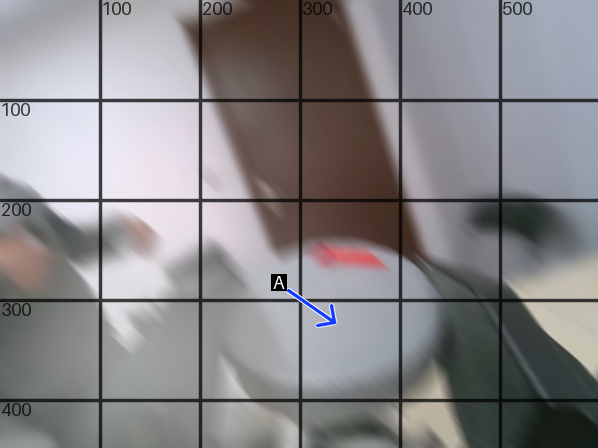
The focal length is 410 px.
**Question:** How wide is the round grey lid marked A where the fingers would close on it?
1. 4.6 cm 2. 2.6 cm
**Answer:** 1

